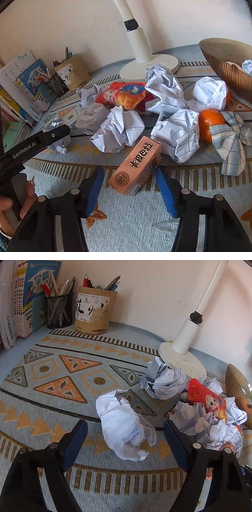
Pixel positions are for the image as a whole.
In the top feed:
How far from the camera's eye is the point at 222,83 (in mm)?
96

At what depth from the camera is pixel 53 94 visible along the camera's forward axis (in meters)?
0.47

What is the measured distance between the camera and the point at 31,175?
8.41 inches

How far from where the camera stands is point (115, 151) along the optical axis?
149mm

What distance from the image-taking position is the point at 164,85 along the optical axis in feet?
0.44

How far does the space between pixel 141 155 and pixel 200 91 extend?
0.12 metres

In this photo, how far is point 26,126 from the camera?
37.8cm

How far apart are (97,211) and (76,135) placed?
0.15 metres

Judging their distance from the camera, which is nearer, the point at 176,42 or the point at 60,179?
the point at 60,179

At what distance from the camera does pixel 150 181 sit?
0.399 ft

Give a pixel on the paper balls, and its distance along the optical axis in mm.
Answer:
[119, 130], 133 mm

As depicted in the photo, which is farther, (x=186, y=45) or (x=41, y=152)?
(x=186, y=45)

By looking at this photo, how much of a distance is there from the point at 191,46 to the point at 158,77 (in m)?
0.29

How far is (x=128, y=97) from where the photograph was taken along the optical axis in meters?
0.14

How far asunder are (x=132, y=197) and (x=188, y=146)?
0.08 metres

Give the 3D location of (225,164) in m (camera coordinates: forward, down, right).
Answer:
(0.087, 0.037, 0.103)

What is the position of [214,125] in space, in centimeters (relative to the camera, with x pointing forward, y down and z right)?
(9.9, -0.3, 9.0)

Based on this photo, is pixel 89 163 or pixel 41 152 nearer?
pixel 89 163
